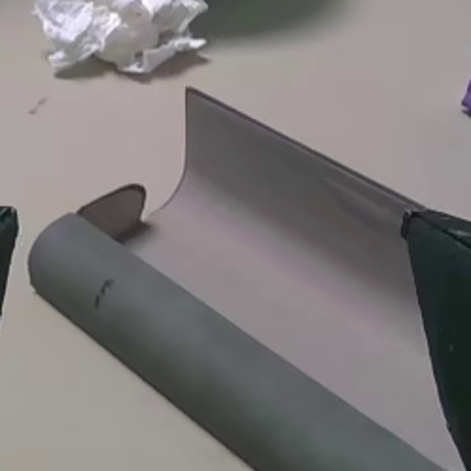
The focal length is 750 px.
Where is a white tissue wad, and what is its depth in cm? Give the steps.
Pixel: (101, 14)
Opposite edges: (38, 18), (189, 22)
Apparent size = √((189 − 38)² + (22 − 18)²) = 151 px
Actual size ≈ 8.1 cm
Distance = focal length × actual size ÷ apparent size = 750 × 8.1 ÷ 151 = 40.2 cm
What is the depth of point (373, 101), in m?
0.390
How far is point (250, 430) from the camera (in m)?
0.213
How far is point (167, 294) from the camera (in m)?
0.235
